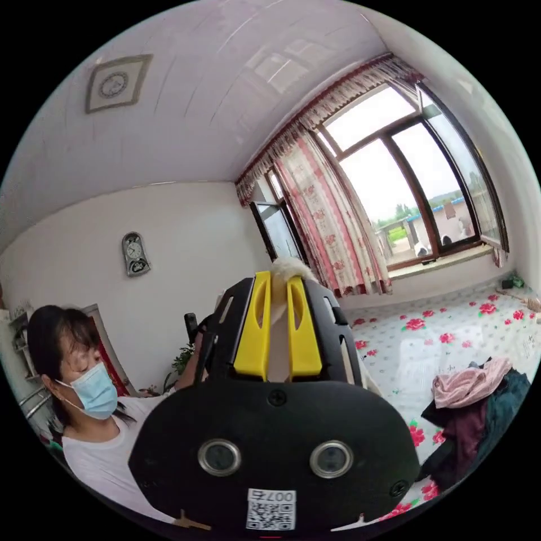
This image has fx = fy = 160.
sensor-to-point column 274, row 190 distance: 7.5 ft
point column 391, row 279/point column 207, row 231 farther from lens: Point column 207, row 231
point column 305, row 177 depth value: 5.8 ft
line length point column 305, row 177 to point column 274, row 190: 2.1 ft
